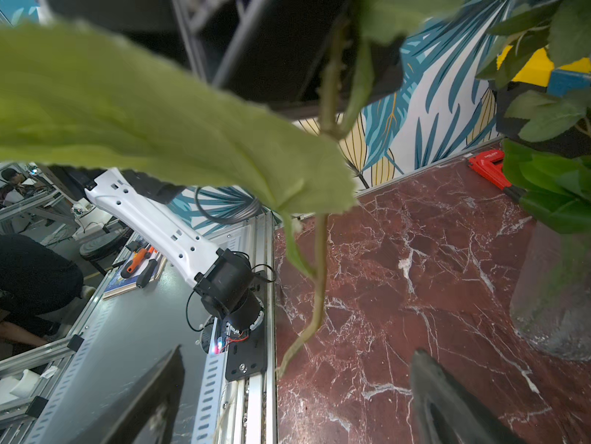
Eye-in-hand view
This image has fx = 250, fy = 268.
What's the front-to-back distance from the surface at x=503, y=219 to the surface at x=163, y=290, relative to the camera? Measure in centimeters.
21.8
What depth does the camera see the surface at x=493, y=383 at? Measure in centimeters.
29.1
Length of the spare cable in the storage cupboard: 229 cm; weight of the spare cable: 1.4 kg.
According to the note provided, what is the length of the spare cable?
229 cm.
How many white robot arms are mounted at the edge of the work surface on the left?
There is one white robot arm mounted there.
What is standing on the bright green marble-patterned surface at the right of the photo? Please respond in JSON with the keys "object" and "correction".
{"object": "a clear container holding green leaves", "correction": "The marble-patterned surface is dark red with white veins, not bright green."}
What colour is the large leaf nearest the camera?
Light green.
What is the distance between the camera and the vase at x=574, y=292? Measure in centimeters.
23.1
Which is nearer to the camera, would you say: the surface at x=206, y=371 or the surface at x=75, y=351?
surface at x=206, y=371
